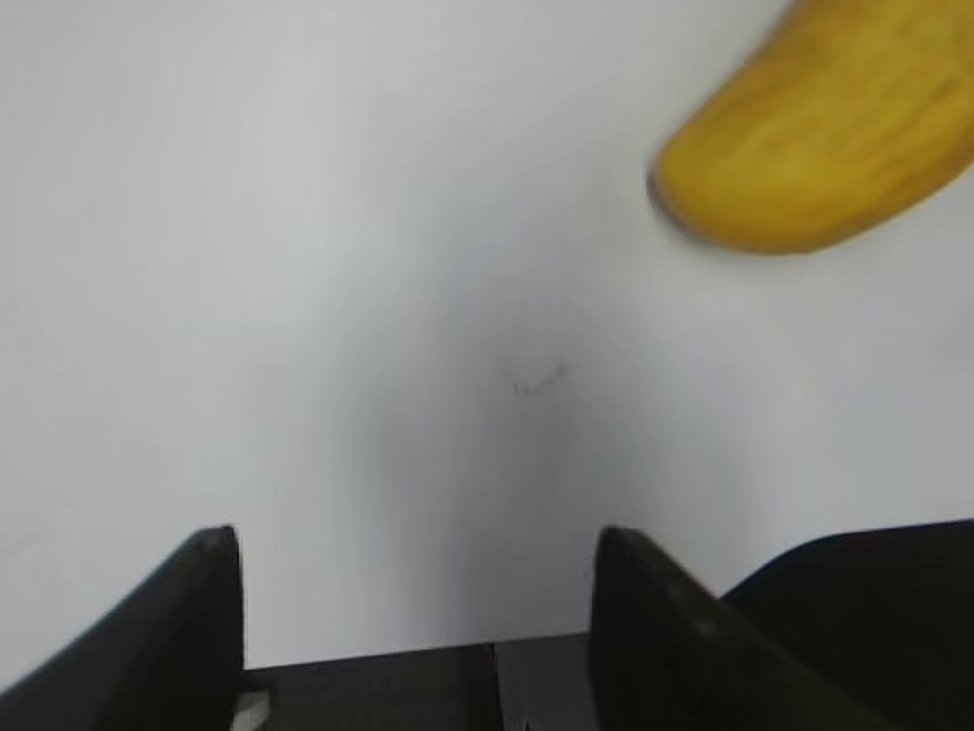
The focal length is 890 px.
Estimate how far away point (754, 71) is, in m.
0.23
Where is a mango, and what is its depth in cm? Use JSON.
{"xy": [822, 122], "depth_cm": 21.9}
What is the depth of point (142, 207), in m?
0.25
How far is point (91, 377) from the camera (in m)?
0.26
